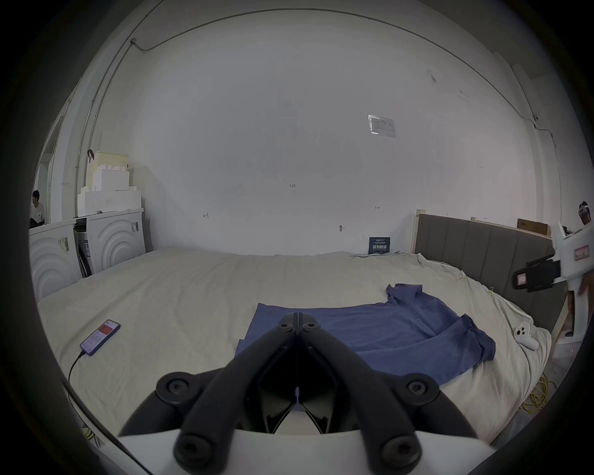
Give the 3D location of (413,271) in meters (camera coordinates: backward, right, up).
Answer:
(-0.768, 0.598, -0.171)

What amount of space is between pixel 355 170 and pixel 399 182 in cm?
37.0

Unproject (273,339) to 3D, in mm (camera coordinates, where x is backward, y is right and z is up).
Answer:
(-78, -12, -51)

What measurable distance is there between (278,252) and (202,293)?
2.272 ft

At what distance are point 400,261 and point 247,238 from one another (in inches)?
40.47

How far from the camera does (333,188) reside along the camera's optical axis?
1.15m

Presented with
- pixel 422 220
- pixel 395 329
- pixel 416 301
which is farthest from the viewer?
pixel 422 220

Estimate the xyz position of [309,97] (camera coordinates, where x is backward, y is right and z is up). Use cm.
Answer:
(-101.2, 8.8, 103.0)

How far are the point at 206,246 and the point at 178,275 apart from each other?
548 millimetres

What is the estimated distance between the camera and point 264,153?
110.4 cm

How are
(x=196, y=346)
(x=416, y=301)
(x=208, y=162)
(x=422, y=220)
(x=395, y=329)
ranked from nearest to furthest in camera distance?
(x=196, y=346)
(x=395, y=329)
(x=416, y=301)
(x=422, y=220)
(x=208, y=162)

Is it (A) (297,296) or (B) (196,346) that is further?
(A) (297,296)

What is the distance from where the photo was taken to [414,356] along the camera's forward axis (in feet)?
0.96

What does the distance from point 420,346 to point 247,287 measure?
0.62 metres

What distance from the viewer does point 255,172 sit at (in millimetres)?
1128

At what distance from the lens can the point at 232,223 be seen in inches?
47.03

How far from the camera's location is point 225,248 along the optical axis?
1229 mm

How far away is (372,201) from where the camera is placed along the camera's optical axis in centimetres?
115.9

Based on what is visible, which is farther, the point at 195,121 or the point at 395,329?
the point at 195,121

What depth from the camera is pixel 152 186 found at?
3.712ft

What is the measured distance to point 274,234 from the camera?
1207 mm

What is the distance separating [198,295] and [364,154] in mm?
1281

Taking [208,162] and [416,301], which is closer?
[416,301]
